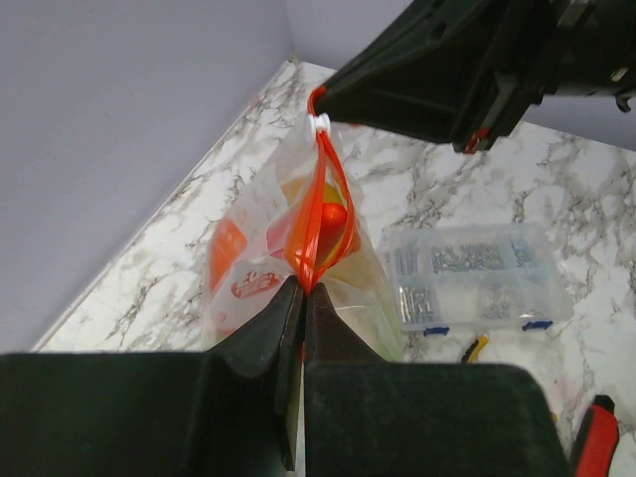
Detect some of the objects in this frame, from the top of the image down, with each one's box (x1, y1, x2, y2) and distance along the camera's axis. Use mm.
1. clear plastic organizer box: [388, 224, 573, 335]; 495 mm
2. red black tool: [570, 395, 619, 477]; 400 mm

